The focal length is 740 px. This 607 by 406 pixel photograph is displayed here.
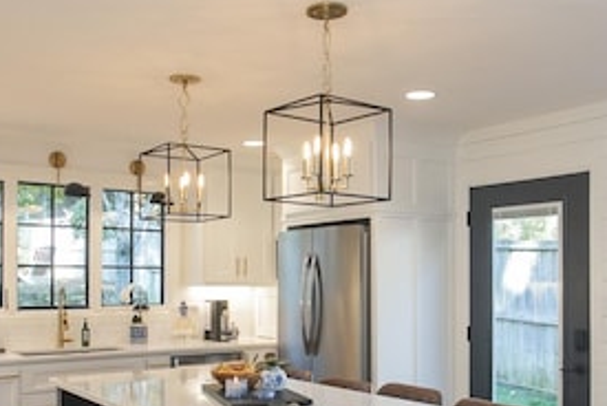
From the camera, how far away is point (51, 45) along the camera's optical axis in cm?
326

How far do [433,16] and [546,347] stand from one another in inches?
96.6

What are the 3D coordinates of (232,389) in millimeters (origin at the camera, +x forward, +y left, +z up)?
(2913, 282, -751)

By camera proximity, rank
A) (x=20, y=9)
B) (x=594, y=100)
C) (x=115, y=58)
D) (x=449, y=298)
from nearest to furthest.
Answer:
(x=20, y=9) < (x=115, y=58) < (x=594, y=100) < (x=449, y=298)

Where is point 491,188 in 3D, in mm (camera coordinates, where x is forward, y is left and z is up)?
(4931, -1244, 82)

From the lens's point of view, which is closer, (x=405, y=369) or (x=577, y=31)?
(x=577, y=31)

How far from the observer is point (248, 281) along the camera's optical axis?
596cm

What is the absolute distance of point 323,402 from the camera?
299 cm

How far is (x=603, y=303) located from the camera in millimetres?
4194

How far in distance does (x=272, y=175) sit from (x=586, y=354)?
3.01 m

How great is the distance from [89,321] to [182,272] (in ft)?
2.78

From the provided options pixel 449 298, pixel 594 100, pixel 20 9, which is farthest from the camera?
pixel 449 298

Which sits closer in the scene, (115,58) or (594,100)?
(115,58)

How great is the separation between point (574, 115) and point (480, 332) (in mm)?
1506

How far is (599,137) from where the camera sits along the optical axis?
4.31m

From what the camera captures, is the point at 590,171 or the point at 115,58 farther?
the point at 590,171

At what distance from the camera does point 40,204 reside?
5.35 metres

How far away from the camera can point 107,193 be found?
5.64m

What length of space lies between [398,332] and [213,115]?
5.97ft

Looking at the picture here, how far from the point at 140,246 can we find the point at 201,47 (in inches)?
111

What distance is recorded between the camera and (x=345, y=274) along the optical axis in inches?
193

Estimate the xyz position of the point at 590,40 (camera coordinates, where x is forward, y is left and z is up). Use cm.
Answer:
(324, -123, 68)

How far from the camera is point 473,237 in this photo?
5001 mm
